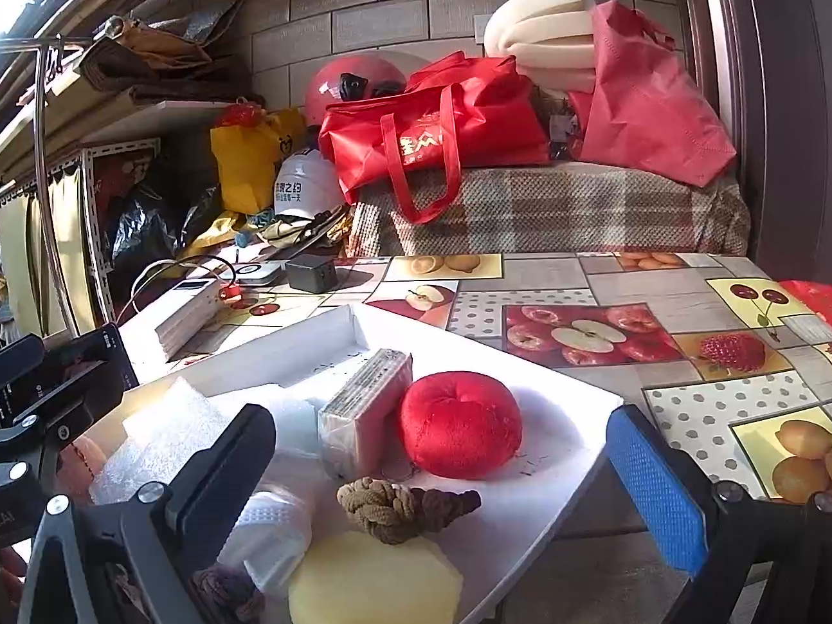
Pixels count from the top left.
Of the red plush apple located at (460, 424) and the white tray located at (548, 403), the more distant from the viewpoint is the white tray.
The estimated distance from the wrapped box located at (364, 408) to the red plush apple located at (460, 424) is five centimetres.
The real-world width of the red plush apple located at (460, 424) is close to six centimetres.
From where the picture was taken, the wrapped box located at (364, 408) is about nineteen centimetres away.
